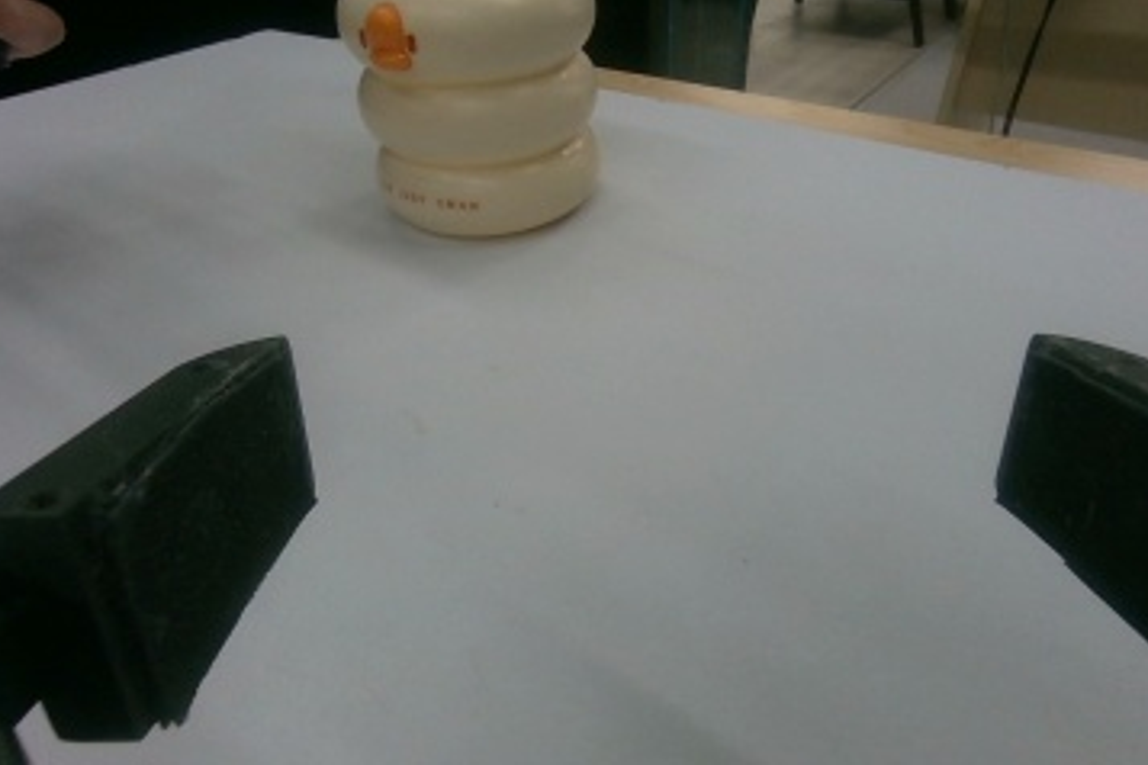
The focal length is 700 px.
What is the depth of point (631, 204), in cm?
33.1
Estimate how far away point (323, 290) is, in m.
0.28
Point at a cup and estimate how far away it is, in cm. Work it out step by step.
Location: (477, 117)
Endpoints: (364, 115), (590, 115)
Apparent size = 590 - 364 = 226 px
Actual size ≈ 9.2 cm
Depth = focal length × actual size / apparent size = 700 × 9.2 / 226 = 28.5 cm
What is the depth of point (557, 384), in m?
0.23
